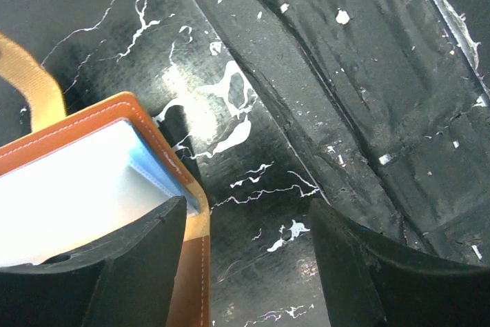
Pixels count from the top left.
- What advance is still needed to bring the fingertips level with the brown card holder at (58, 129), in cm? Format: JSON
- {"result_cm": 1.7}
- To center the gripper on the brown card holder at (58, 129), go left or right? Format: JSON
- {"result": "left"}
